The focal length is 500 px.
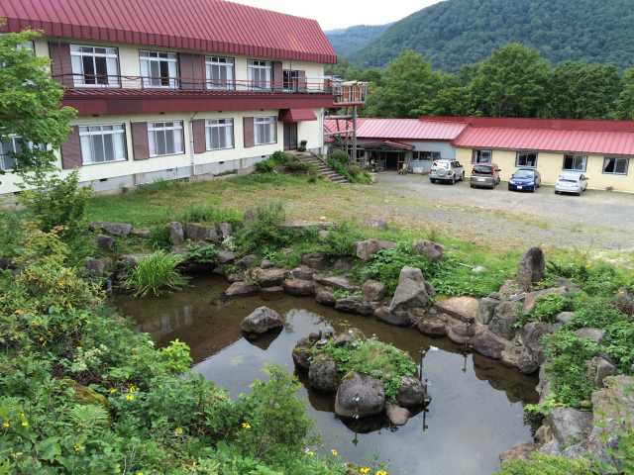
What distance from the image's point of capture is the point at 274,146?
29.9 meters

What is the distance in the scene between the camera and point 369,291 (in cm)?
1366

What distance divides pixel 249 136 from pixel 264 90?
2889 millimetres

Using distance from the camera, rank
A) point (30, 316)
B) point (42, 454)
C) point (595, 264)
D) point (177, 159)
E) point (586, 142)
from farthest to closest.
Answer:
point (586, 142)
point (177, 159)
point (595, 264)
point (30, 316)
point (42, 454)

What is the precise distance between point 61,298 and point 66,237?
17.5ft

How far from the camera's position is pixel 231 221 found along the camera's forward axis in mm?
17359

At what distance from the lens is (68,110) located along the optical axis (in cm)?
1211

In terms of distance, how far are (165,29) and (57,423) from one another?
21565mm

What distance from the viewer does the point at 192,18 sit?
2412cm

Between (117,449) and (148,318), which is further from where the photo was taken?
(148,318)

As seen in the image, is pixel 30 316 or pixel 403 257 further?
pixel 403 257

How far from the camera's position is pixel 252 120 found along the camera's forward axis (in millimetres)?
27953

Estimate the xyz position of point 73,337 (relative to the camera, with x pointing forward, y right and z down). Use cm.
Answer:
(669, -325, 134)

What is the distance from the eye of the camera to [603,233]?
61.0 ft

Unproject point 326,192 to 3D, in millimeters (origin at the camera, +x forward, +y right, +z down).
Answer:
(24625, 462, -2215)

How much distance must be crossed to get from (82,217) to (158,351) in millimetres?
6374

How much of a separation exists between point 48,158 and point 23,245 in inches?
161

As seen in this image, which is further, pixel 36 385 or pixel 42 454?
pixel 36 385

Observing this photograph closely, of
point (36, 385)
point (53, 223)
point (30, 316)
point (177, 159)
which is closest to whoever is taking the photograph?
point (36, 385)

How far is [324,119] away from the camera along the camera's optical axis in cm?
3638

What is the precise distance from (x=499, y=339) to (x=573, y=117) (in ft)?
149

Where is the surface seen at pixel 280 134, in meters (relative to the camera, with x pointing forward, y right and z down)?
(30.28, -2.18, -6.25)

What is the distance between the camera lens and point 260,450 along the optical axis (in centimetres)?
547
